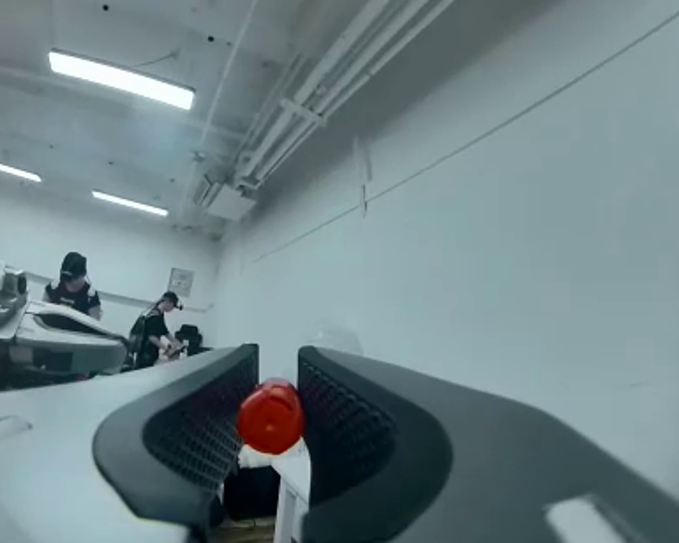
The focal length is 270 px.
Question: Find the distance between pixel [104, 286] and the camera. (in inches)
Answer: Approximately 138.4in.

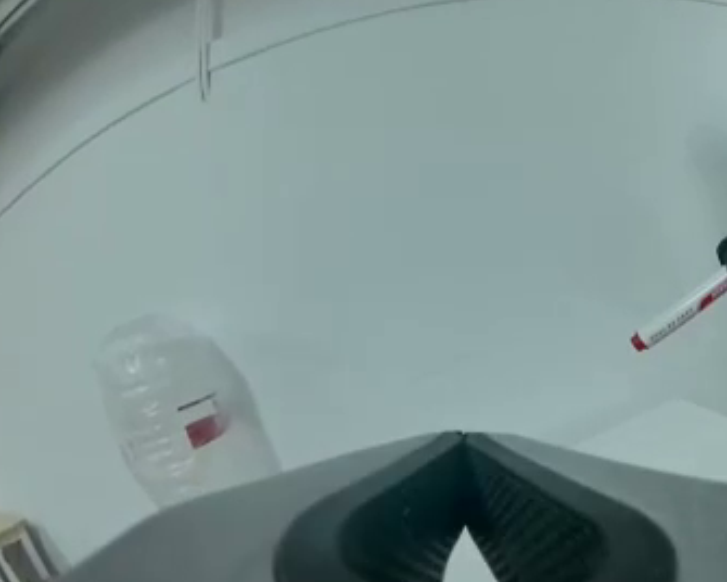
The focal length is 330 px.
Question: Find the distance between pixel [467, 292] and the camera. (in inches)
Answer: Approximately 30.5in.

